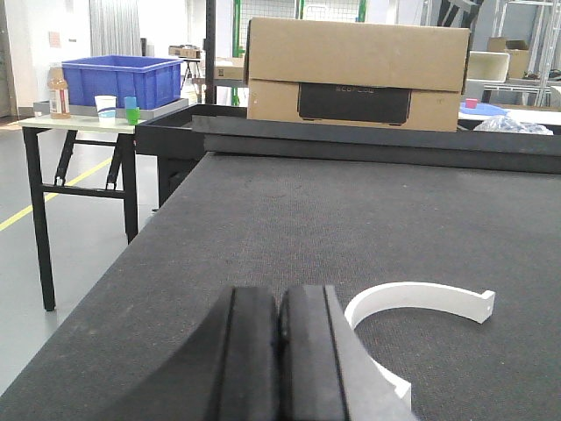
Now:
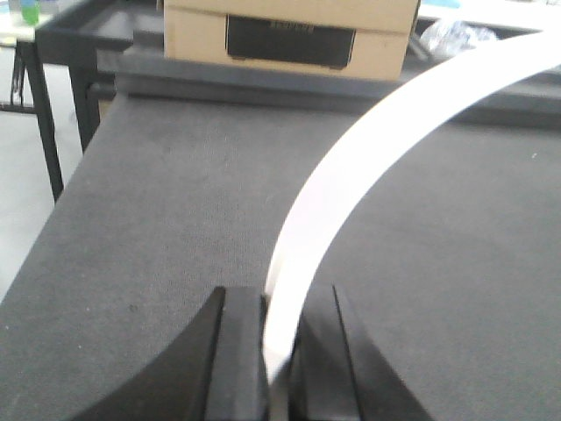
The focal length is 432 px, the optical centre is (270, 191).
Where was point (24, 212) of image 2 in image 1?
hidden
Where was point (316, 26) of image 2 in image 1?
[376, 88]
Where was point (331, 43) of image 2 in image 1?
[390, 102]
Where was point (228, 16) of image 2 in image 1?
[300, 83]
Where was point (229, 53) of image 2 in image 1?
[300, 115]
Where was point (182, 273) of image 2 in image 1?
[270, 245]
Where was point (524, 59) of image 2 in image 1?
out of view
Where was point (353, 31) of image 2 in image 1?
[409, 90]
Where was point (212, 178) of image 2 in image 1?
[290, 196]
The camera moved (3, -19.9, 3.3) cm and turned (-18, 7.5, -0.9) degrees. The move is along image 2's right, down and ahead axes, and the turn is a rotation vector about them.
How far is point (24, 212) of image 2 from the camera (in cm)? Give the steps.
Match in image 1: hidden, so can't triangulate
Depth: about 159.0 cm
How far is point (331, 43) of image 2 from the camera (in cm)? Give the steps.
Match in image 1: (390, 102)
Lens distortion: small
With the camera's turn undone = (390, 102) rotated by (18, -7.5, 0.9) degrees = (344, -48)
Parallax in y = -48 - 43 = -91 px
Pixels from centre = -48 - 191 = -239 px
Depth = (focal length * move down - pixels from centre * move ahead) / parallax = (432 * (-19.9) - (-239) * 3.3) / (-91) = (-8596.8 - (-788.7)) / (-91) = -7808.1 / (-91) = 85.8 cm
